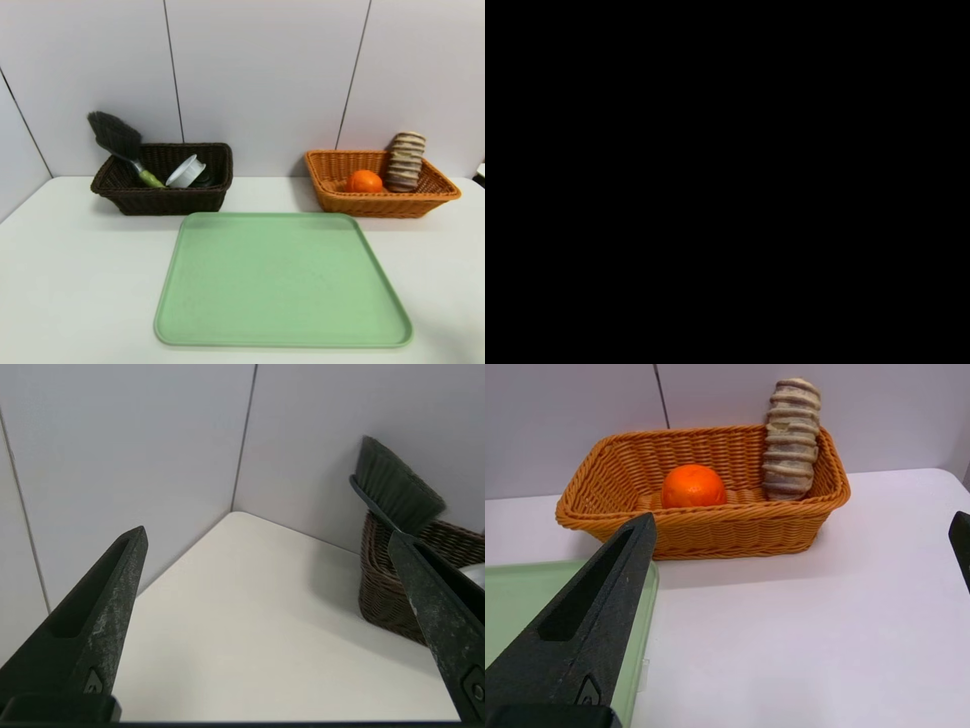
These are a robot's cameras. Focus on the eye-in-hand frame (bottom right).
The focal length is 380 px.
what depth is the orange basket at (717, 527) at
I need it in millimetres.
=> Around 385 mm.
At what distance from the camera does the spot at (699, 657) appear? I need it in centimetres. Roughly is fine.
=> About 35 cm.
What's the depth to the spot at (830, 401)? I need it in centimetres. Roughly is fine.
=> Close to 49 cm.
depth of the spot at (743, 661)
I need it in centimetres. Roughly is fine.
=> Roughly 34 cm from the viewpoint.
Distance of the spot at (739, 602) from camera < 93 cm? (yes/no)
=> yes
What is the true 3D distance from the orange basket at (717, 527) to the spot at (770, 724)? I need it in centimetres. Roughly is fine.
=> Approximately 19 cm.
